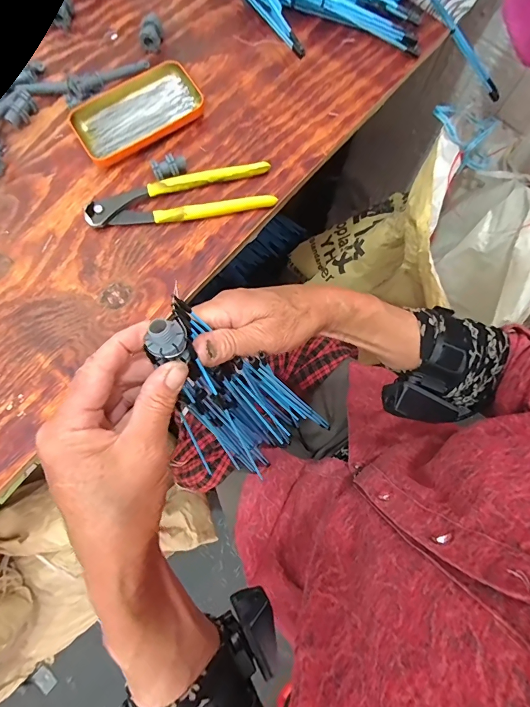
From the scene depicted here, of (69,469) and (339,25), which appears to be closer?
(69,469)

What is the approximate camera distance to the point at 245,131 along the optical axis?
1.390 feet

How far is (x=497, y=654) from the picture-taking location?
5.87 inches

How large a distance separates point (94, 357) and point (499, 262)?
651mm

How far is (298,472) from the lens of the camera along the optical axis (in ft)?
1.727

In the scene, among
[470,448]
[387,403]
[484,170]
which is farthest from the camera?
[484,170]

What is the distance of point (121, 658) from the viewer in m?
0.210

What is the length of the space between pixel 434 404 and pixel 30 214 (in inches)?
18.80

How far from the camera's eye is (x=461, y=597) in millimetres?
179

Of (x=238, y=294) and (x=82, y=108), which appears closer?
(x=238, y=294)

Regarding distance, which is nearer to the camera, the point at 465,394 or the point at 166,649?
the point at 166,649

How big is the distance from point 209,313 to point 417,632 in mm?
226

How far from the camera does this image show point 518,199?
552 mm

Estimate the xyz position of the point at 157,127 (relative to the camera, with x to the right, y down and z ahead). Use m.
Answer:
(-0.124, -0.261, 0.419)

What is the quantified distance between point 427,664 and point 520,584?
59mm

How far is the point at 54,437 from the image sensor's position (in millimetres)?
196

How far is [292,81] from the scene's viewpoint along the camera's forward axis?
0.443m

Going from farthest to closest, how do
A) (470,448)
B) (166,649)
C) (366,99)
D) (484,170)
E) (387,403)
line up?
(484,170) → (366,99) → (387,403) → (470,448) → (166,649)

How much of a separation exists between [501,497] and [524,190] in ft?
1.740

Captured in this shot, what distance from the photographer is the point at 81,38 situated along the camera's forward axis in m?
0.465

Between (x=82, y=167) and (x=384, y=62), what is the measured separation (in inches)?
15.15

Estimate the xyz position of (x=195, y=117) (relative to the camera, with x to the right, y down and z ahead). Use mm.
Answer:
(-82, -278, 427)

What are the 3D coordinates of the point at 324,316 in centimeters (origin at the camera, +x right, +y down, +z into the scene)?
(4.8, -3.0, 29.1)
